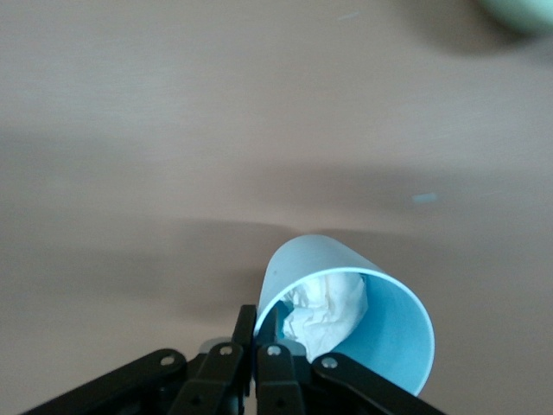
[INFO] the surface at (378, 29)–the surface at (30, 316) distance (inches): 12
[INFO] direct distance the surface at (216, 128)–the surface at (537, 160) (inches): 9
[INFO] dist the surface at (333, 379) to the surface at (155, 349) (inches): 8
